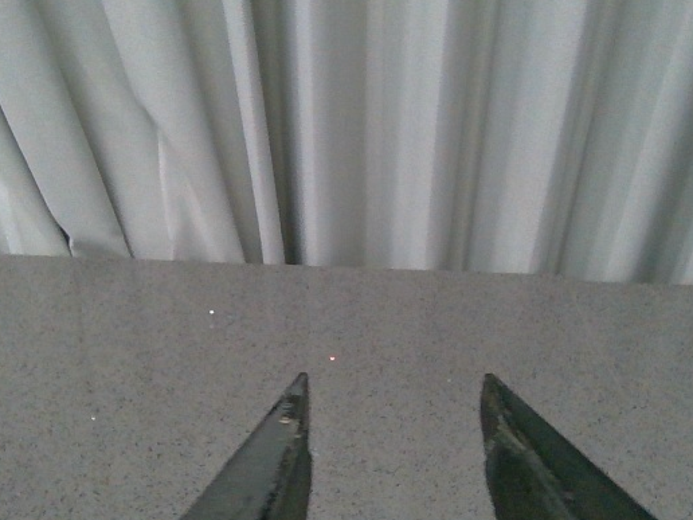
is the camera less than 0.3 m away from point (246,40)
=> no
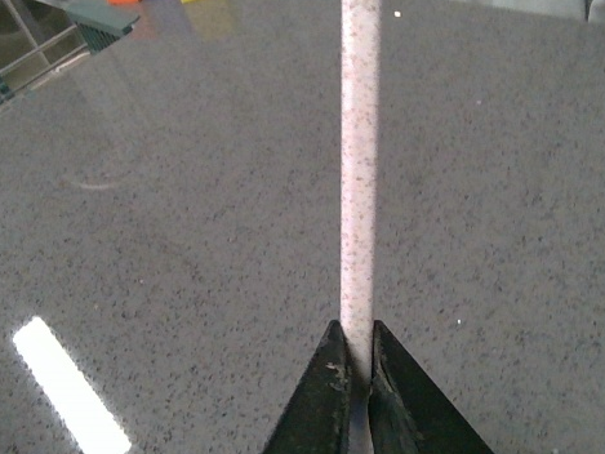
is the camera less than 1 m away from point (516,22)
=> yes
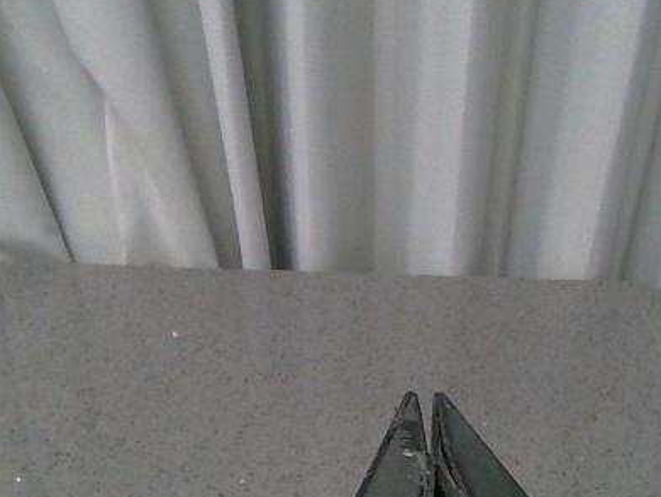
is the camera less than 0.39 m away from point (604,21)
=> no
